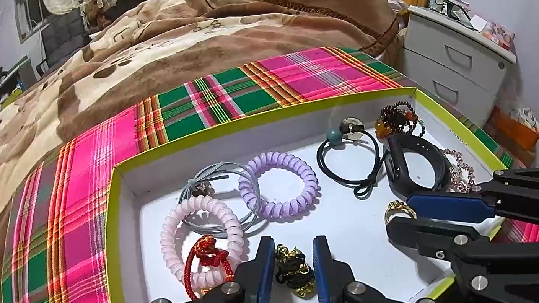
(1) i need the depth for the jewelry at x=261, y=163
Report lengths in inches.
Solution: around 6.5 inches
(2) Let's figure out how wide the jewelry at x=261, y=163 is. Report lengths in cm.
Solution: around 4.8 centimeters
